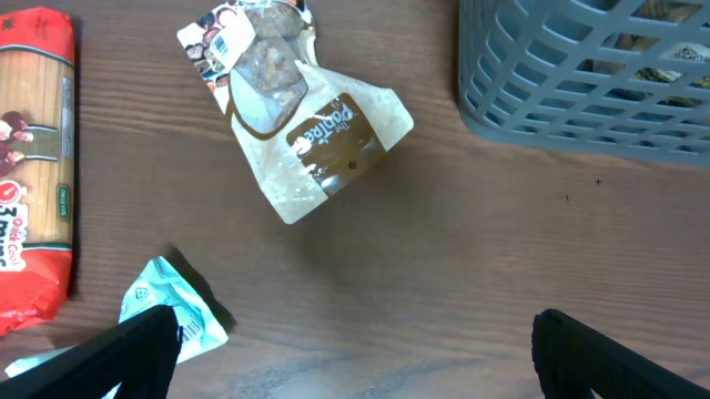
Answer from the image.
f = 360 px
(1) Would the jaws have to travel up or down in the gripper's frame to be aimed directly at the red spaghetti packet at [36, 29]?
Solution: It's up.
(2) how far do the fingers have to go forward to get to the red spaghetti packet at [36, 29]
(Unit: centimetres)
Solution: About 28.9 centimetres along the axis.
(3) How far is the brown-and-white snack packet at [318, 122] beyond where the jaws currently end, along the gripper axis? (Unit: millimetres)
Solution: 237 millimetres in the pointing direction.
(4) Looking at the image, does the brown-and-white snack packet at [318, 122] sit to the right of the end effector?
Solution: No
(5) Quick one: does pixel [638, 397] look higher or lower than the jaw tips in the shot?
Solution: In the shot, pixel [638, 397] appears lower than the jaw tips.
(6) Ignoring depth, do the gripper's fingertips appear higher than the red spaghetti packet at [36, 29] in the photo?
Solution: No.
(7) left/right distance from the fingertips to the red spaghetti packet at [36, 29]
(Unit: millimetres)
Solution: Maybe 293 millimetres left.
